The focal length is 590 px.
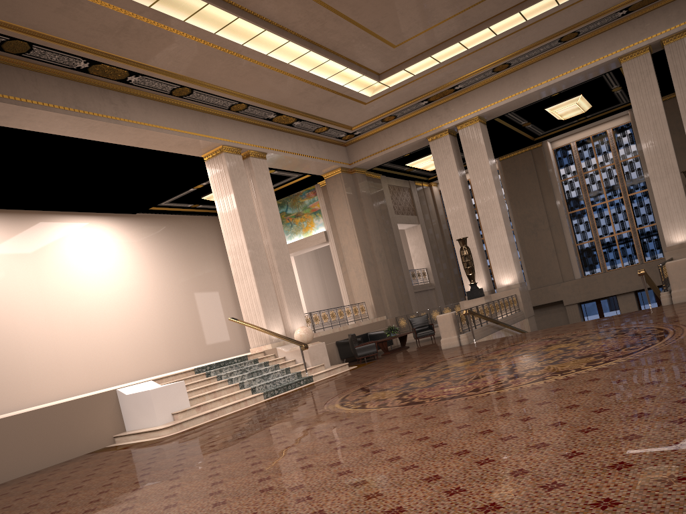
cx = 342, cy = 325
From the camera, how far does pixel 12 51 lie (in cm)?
1048

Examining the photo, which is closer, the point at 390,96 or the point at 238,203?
the point at 238,203

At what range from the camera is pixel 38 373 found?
15.8 m

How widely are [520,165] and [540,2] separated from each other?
1076 centimetres

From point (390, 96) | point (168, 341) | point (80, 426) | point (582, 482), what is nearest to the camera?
point (582, 482)

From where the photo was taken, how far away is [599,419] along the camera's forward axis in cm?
428

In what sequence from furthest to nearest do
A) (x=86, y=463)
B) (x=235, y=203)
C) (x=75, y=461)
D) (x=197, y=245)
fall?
(x=197, y=245) → (x=235, y=203) → (x=75, y=461) → (x=86, y=463)

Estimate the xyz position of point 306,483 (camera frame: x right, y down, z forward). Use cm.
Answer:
(-28, 121, 449)

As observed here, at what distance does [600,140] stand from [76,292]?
19.7m

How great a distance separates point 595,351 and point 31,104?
414 inches

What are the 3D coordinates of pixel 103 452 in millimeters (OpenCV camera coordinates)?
(-4018, 2139, 9902)

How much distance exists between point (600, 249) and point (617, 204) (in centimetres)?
181

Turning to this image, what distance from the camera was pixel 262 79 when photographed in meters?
14.1

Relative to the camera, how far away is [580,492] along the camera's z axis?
2966 millimetres

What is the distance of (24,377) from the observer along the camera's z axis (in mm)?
15504

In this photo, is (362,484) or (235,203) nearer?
(362,484)

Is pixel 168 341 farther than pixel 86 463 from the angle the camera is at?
Yes

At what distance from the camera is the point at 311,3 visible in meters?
11.7

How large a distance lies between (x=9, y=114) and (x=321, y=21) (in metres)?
6.40

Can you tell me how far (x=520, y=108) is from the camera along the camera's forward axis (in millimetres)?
18276

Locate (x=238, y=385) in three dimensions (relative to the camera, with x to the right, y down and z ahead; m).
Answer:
(-2.23, 1.30, 12.56)

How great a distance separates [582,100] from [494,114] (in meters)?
3.43

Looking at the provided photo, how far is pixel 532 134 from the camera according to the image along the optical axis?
74.4 ft
